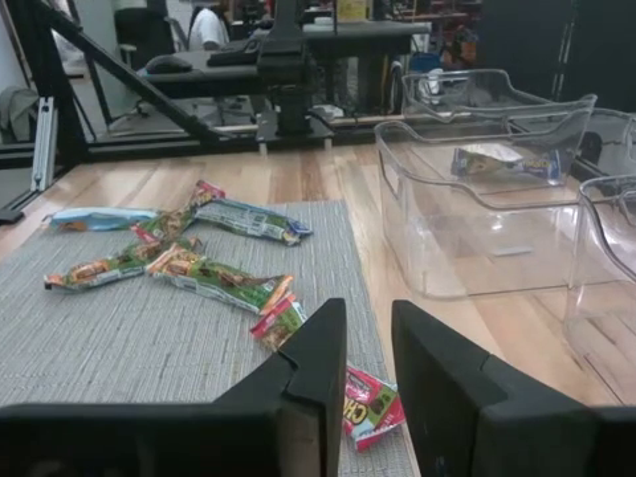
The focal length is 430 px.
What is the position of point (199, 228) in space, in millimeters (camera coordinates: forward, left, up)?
(483, 132, 11)

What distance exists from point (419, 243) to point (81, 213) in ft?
1.229

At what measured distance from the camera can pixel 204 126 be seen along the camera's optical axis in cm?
71.1

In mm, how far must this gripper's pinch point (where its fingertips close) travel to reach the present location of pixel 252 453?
75

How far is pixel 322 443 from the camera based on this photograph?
61 mm

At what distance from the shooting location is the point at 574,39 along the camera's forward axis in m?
4.384

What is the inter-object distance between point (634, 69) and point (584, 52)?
511 mm

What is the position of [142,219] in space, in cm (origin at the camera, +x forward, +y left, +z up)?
(48.8, 19.7, 2.2)

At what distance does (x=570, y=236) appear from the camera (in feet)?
1.126

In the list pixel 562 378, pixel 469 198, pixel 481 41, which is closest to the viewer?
pixel 562 378

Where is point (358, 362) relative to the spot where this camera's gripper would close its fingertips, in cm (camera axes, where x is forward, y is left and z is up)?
(18.6, -1.5, -6.6)

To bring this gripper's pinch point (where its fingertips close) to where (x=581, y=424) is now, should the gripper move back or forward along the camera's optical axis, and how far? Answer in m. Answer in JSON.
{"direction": "back", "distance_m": 0.071}

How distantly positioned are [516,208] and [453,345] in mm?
276

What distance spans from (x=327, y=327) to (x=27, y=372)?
30.3 centimetres

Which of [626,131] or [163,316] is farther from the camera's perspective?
[626,131]

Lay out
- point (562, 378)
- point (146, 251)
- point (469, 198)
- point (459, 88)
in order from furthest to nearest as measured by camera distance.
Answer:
point (459, 88) → point (146, 251) → point (469, 198) → point (562, 378)

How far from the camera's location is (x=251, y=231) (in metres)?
0.463

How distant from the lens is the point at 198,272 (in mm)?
375

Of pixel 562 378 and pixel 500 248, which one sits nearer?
pixel 562 378

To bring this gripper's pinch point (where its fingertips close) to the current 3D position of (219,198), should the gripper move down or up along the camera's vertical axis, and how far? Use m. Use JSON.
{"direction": "up", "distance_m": 0.067}

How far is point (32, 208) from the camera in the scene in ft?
1.839

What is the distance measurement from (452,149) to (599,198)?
0.304m

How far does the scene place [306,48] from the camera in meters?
0.670

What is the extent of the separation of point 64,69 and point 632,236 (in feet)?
2.439

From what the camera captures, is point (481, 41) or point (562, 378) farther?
point (481, 41)

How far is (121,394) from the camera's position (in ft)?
0.917

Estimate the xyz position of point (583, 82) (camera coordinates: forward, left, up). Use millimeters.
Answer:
(4498, -2839, 1664)
